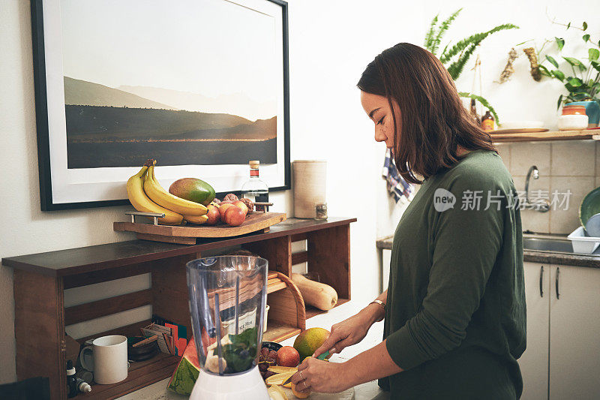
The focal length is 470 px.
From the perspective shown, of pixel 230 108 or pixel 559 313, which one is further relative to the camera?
pixel 559 313

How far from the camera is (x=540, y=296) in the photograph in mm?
2518

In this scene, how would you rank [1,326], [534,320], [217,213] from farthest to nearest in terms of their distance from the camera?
[534,320]
[217,213]
[1,326]

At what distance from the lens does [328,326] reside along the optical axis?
204cm

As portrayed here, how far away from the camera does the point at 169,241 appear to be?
1372mm

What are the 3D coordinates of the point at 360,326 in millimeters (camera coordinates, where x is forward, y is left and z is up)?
(1302, -168, -354)

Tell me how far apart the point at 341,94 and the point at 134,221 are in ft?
4.80

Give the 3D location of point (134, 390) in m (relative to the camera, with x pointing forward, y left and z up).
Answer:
(1.25, 0.44, -0.51)

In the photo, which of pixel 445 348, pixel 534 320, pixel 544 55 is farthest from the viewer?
pixel 544 55

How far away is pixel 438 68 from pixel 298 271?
1.32 metres

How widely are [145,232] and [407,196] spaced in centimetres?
211

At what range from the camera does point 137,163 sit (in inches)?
58.5

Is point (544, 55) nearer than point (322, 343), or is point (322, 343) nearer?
point (322, 343)

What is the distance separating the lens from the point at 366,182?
2764 mm

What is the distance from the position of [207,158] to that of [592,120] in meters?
2.42

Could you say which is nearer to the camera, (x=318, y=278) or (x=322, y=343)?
(x=322, y=343)

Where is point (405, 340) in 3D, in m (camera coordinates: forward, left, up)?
(0.99, -0.22, -0.30)

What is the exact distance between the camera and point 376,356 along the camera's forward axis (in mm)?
1020

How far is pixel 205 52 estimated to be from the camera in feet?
5.63

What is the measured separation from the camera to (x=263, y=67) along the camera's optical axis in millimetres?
1980

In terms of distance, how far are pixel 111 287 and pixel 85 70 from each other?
0.66m

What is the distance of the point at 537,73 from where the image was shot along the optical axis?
3049 mm

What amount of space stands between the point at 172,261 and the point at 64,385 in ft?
1.49
